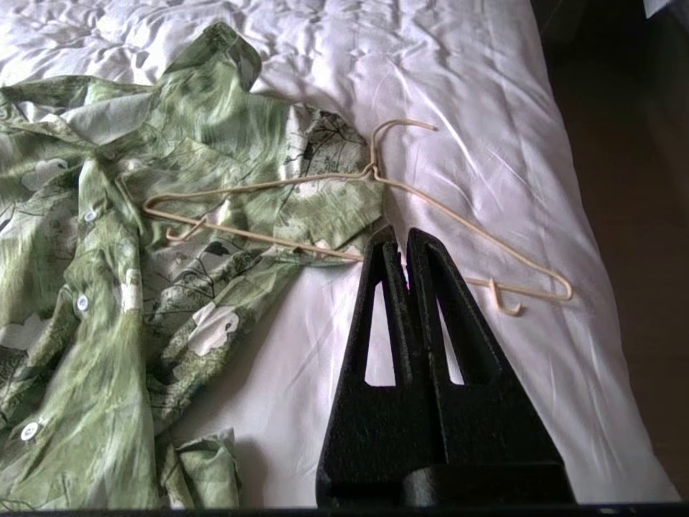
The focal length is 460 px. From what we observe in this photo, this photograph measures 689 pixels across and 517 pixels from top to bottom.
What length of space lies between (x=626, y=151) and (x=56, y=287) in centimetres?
150.1

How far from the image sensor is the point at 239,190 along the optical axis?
484 mm

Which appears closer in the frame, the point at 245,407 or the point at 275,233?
the point at 245,407

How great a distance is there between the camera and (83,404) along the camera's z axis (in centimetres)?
32.9

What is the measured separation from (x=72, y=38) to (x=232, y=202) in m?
0.474

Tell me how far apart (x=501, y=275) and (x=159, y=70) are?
0.537 meters

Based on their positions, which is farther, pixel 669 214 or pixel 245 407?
pixel 669 214

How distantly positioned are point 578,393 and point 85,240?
1.454 ft

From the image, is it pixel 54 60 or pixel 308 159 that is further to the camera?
pixel 54 60

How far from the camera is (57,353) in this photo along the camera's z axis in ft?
1.215

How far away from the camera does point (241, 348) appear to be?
0.369 metres

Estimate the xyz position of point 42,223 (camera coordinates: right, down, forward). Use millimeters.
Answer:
(-277, -32, 439)

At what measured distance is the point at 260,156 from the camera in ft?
1.691

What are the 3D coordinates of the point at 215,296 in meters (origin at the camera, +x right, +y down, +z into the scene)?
(-0.106, 0.032, 0.387)

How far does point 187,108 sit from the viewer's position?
0.521 meters

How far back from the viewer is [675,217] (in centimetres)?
117.6

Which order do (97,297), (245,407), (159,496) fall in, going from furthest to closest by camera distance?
(97,297) → (245,407) → (159,496)

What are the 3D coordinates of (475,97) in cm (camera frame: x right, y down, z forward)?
(16.3, -20.0, 56.6)

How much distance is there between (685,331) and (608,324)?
804mm

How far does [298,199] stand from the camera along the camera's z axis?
47.0cm

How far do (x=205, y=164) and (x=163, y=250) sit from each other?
135mm

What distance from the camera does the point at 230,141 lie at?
1.714 ft

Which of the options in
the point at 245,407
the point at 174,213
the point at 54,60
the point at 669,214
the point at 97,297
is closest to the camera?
the point at 245,407
